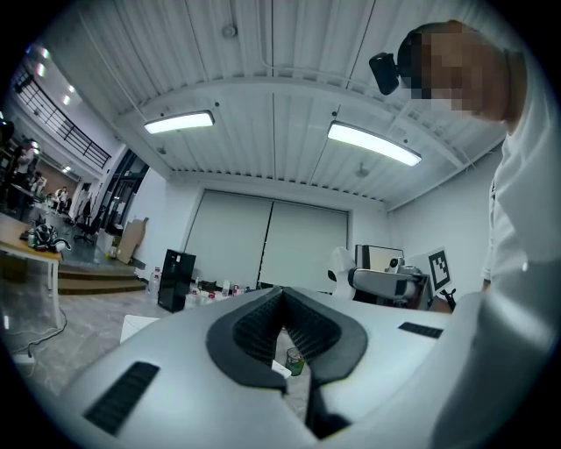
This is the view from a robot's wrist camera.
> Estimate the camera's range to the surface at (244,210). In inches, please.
118.3 in
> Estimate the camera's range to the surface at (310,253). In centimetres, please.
277.5 cm
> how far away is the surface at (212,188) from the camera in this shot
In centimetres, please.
306.0 cm
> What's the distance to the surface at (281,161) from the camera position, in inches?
90.4 in
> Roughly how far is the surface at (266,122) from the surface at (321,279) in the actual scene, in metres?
2.985 m
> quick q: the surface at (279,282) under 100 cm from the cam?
no
